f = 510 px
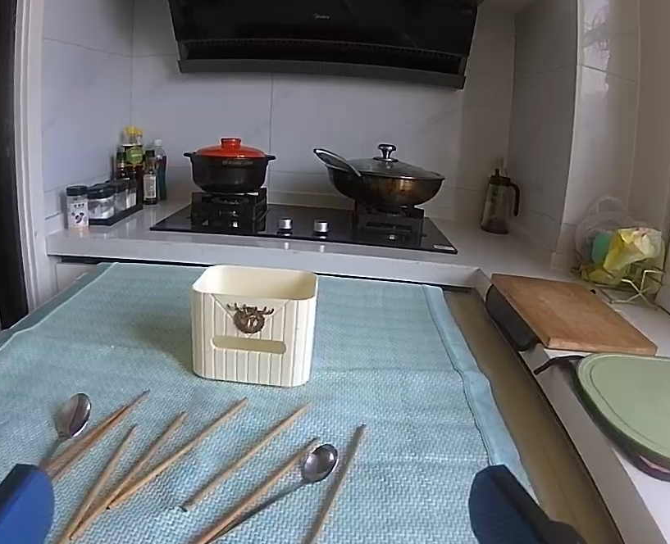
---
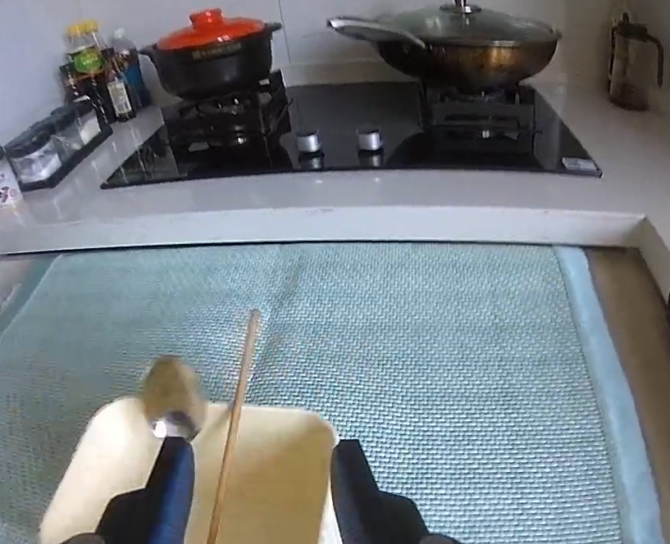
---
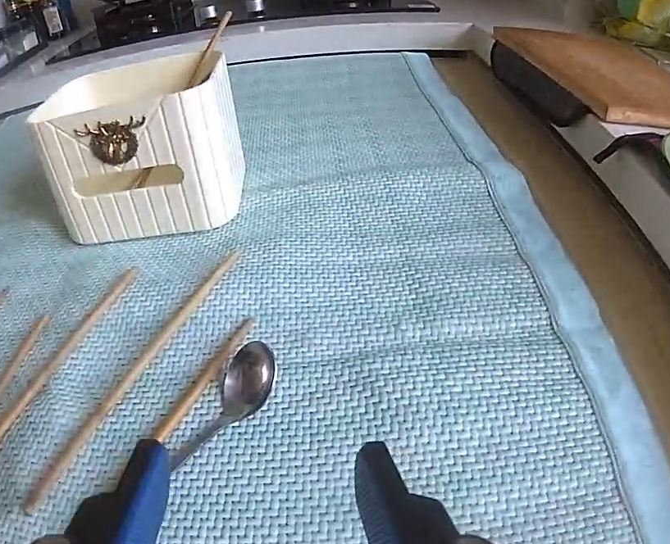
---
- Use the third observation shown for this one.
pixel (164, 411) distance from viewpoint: 27.6cm.
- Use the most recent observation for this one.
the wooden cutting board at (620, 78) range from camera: 48.2cm.
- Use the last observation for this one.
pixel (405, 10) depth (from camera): 82.0cm.
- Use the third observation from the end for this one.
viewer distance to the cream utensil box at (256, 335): 63.8cm.
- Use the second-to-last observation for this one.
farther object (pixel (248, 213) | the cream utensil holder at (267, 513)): Pixel (248, 213).
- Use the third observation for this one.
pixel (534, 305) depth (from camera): 33.1cm.
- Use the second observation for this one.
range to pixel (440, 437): 40.9cm.
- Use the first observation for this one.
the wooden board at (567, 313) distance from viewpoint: 80.6cm.
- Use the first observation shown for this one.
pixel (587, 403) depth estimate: 54.6cm.
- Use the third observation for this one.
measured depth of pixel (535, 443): 25.0cm.
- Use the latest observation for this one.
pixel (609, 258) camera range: 36.8cm.
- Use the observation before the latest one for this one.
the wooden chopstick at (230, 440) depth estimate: 30.5cm.
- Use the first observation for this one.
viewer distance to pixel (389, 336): 85.3cm.
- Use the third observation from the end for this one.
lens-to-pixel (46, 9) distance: 95.2cm.
